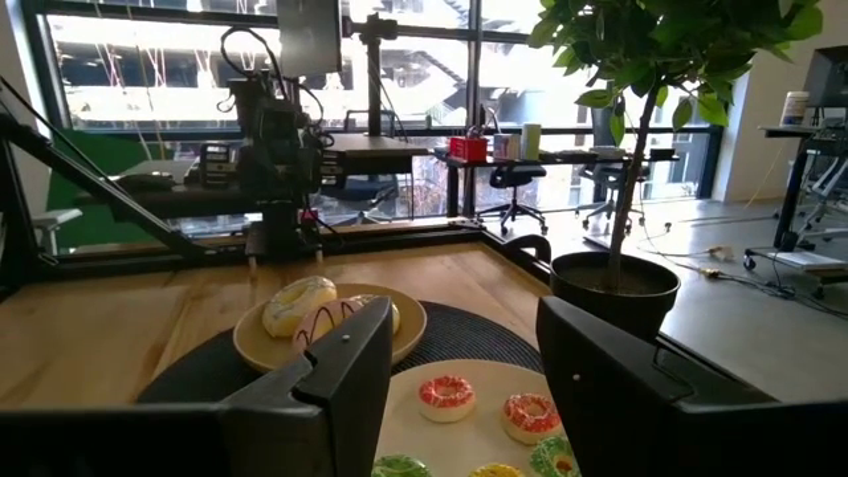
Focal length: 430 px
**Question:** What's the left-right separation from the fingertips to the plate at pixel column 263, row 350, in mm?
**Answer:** Left: 179 mm.

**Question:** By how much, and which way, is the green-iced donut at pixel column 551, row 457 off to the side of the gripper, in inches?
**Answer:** Right: 2.9 in.

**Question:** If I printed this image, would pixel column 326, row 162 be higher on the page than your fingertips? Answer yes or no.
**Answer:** Yes.

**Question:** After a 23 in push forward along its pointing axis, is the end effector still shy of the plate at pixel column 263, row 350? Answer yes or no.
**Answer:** No.

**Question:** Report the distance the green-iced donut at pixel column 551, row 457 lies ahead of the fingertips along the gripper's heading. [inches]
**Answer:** 5.0 in.

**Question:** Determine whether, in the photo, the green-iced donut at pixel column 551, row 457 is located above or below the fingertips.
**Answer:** Below.

